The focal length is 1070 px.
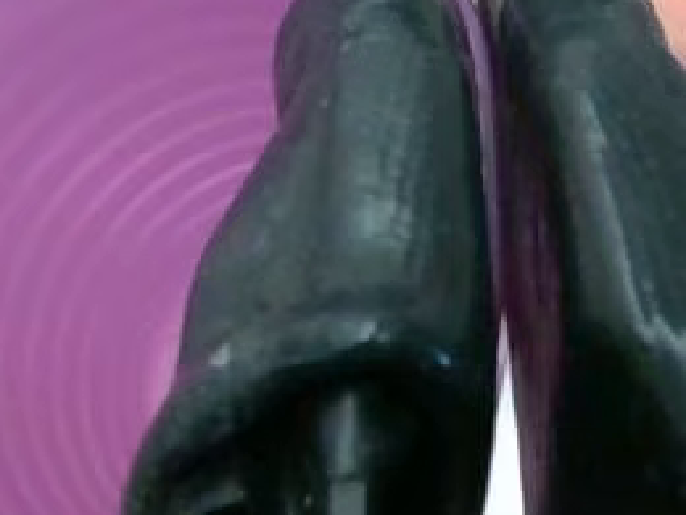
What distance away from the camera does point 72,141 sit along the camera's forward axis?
5.12 inches

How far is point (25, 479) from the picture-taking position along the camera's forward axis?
122 mm

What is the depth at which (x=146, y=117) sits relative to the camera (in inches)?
5.18

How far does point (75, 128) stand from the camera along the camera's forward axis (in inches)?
5.10

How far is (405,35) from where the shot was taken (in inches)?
3.00

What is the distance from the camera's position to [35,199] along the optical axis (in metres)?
0.13

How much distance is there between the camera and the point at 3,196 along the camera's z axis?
0.13 m

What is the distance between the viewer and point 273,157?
0.07m
